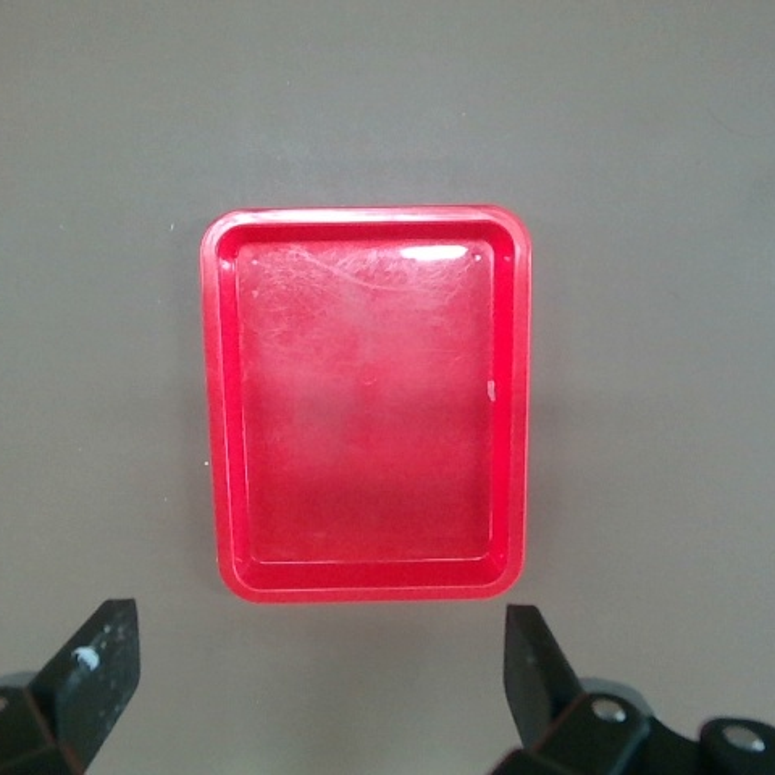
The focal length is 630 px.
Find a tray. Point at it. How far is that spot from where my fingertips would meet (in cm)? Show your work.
Where the fingertips would meet: at (327, 617), depth ~ 16.4 cm
Tray: at (367, 331), depth ~ 53.9 cm
Forward = object depth - fingertip depth = 53.9 - 16.4 = 37.5 cm
Right of the fingertips ~ 0.9 cm
Down from the fingertips ~ -11.0 cm
Straight-line distance = sqrt(forward**2 + right**2 + down**2) = sqrt(37.5**2 + 0.9**2 + (-11.0)**2) = 39.1 cm
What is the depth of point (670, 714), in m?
0.60
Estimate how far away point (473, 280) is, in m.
0.53
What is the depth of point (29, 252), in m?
0.53
